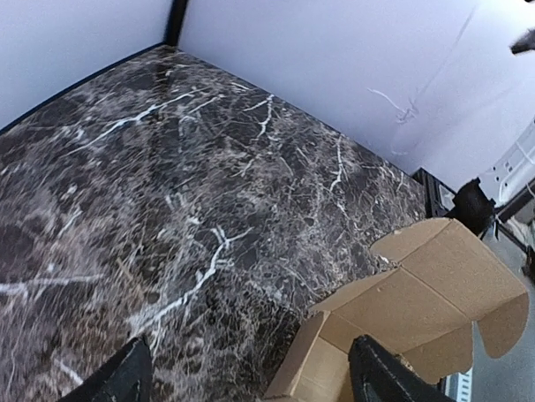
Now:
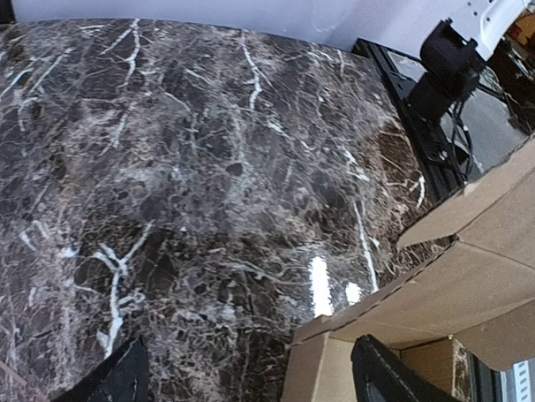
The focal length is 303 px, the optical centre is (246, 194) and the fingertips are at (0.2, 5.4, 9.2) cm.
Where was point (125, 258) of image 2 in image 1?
[230, 239]
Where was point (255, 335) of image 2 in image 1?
[288, 314]
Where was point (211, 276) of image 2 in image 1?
[275, 271]
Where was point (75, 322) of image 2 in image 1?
[185, 259]
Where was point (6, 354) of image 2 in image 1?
[126, 257]
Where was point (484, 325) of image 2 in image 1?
[422, 347]
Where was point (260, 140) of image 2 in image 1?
[329, 211]
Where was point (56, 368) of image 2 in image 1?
[159, 279]
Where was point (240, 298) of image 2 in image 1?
[288, 290]
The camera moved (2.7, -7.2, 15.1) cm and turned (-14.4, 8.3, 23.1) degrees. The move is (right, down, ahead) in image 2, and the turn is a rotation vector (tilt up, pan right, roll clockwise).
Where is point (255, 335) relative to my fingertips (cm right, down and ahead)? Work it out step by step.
In image 1: (288, 314)
Lens distortion: significant, but it mostly cancels in the depth
Without the rotation = (288, 314) rotated by (14.4, -8.3, -23.1) degrees = (270, 218)
Shift in y = 218 - 335 = -117 px
Pixels from centre = 218 - 194 = 24 px
Depth = (focal length · move down - pixels from centre · move ahead) / shift = (303 · (-7.2) - 24 · 15.1) / (-117) = (-2181.6 - 362.4) / (-117) = -2544 / (-117) = 21.7 cm
Right of the camera ≈ 0.7 cm
Down from the camera ≈ 10.8 cm
From the fingertips = (right, down, depth) - fingertips = (0.7, 10.8, 21.7) - (0.2, 5.4, 9.2) = (0.5, 5.4, 12.5) cm
Between the fingers? no
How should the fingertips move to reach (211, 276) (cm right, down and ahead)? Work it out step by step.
In image 1: (275, 271)
Lens distortion: small
Without the rotation = (275, 271) rotated by (14.4, -8.3, -23.1) degrees = (244, 187)
Shift in y = 187 - 276 = -89 px
Pixels from centre = 187 - 194 = -7 px
Depth = (focal length · move down - pixels from centre · move ahead) / shift = (303 · (-7.2) - (-7) · 15.1) / (-89) = (-2181.6 - (-105.7)) / (-89) = -2075.9 / (-89) = 23.3 cm
Right of the camera ≈ -2.8 cm
Down from the camera ≈ 6.5 cm
From the fingertips = (right, down, depth) - fingertips = (-2.8, 6.5, 23.3) - (0.2, 5.4, 9.2) = (-3.0, 1.1, 14.1) cm
Between the fingers? no
